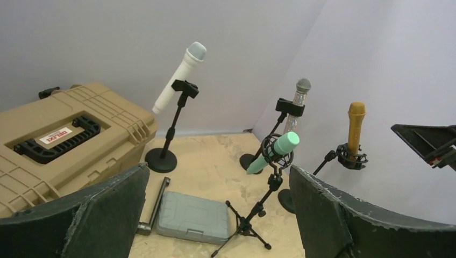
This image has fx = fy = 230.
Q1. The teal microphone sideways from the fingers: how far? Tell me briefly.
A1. 14.1 centimeters to the right, more or less.

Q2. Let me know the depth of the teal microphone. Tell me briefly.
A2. Looks like 54.8 centimeters.

